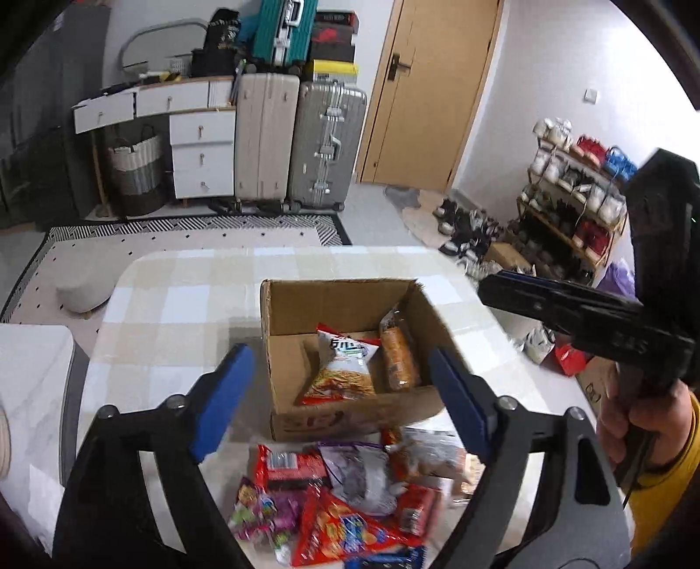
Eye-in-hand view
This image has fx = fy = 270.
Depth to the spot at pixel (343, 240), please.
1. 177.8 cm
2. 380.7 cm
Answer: 1. 177.8 cm
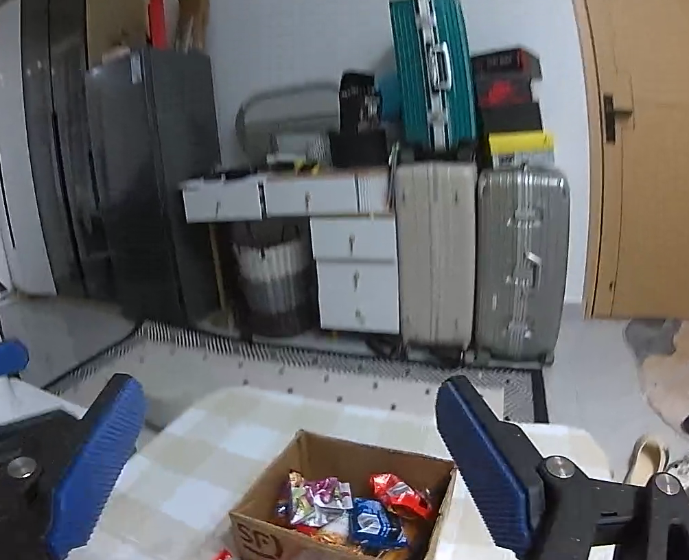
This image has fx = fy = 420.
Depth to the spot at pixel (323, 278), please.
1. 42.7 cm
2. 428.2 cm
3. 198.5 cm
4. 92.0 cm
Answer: 3. 198.5 cm
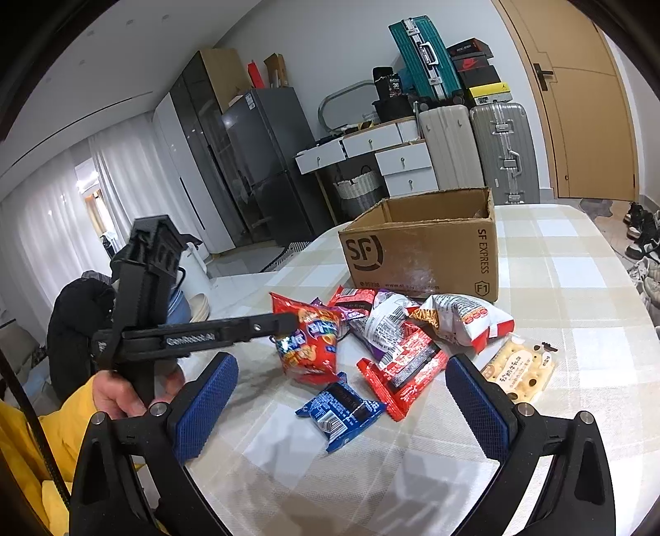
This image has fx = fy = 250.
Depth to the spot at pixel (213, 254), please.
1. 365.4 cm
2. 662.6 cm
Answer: 1. 365.4 cm
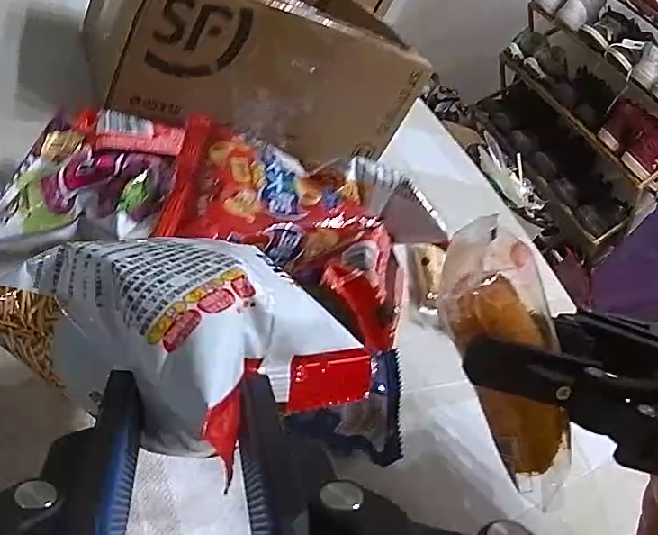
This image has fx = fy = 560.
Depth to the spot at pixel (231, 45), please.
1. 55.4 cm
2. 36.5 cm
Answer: 2. 36.5 cm
